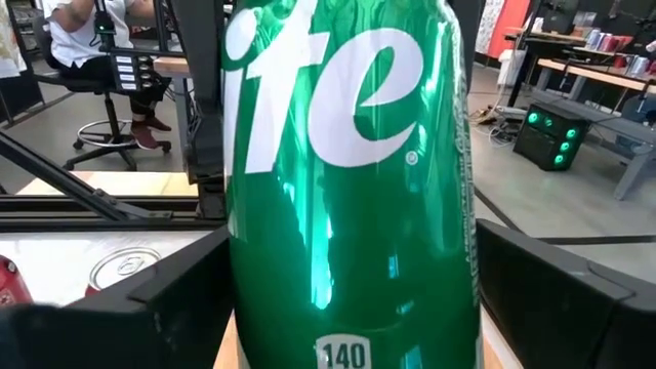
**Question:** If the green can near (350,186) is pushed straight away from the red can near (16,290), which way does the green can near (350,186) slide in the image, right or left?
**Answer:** right

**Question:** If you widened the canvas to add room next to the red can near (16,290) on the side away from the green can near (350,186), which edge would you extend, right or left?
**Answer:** left

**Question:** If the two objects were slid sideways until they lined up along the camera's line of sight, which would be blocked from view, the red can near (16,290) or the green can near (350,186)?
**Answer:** the red can

